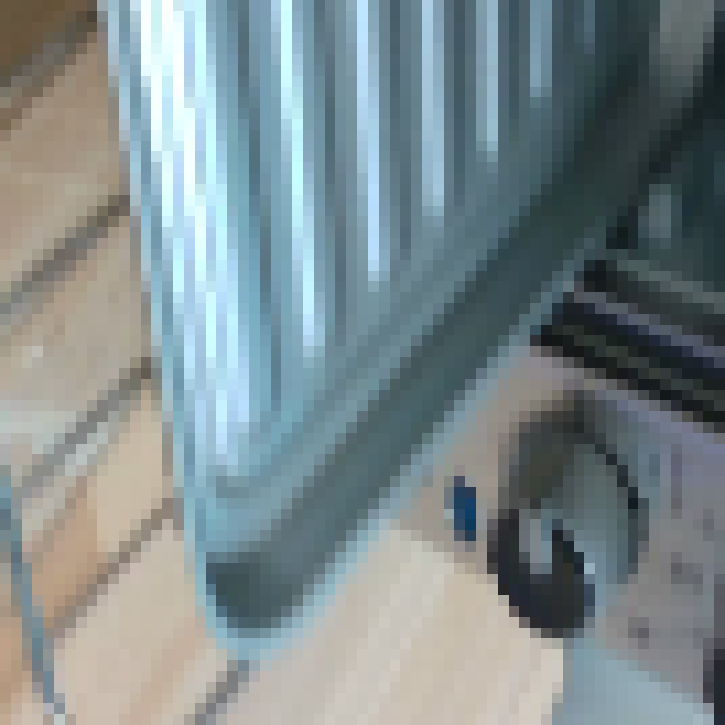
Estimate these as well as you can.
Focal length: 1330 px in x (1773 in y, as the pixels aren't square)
I'm wondering how far the oven tray at (394, 102) is from the spot at pixel (481, 211). (in centimetres) Format: JSON
Answer: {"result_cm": 4.0}
Does the oven tray at (394, 102) or the spot at pixel (405, 611) sit farther from the camera? Format: JSON
Answer: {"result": "spot at pixel (405, 611)"}
the spot at pixel (178, 91) vs the spot at pixel (59, 308), which is further away
Format: JSON
Answer: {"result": "spot at pixel (59, 308)"}
What is the distance between the spot at pixel (59, 308) and the spot at pixel (405, 178), measured point to point, in centimetres? Format: JSON
Answer: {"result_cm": 10.7}
Estimate depth: the spot at pixel (70, 102). (in centimetres) Format: JSON
Answer: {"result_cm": 32.6}
The spot at pixel (405, 178) — depth, in centimetres? Format: JSON
Answer: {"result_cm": 27.6}
Depth estimate for the spot at pixel (557, 27), please. (in centimetres) Format: JSON
Answer: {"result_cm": 31.3}
